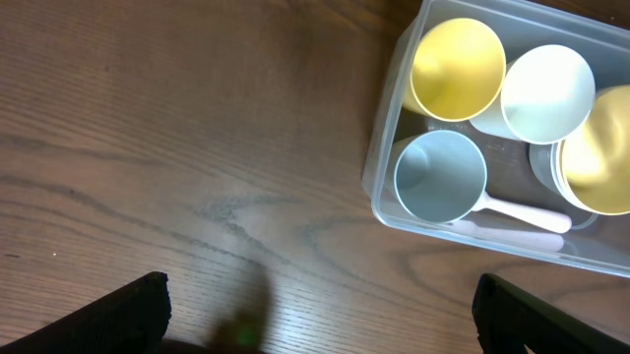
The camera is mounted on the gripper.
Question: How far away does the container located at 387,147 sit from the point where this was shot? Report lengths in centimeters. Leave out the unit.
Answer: 24.2

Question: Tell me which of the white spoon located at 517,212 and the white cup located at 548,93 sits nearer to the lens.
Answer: white cup

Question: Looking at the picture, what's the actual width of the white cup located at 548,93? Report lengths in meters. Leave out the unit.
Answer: 0.072

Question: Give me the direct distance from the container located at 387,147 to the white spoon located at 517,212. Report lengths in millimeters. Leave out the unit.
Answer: 209

